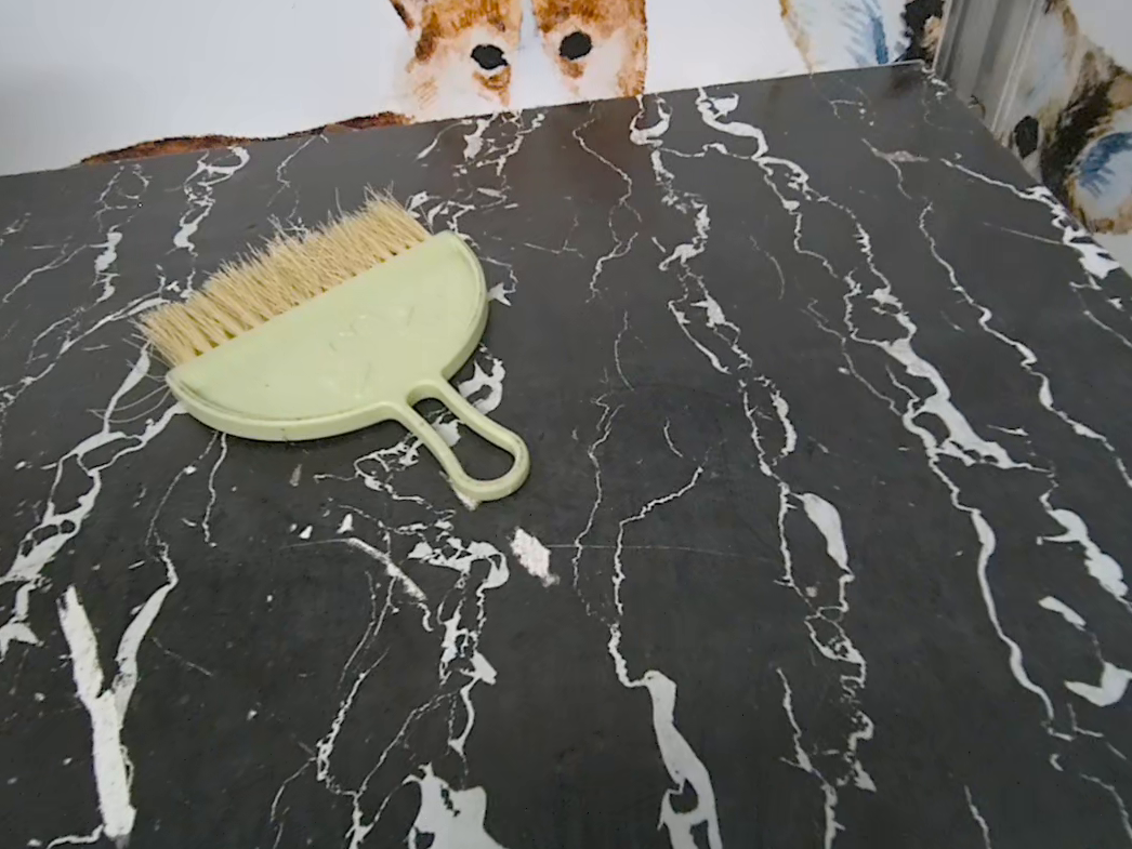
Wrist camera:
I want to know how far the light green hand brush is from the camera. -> 26.6 cm
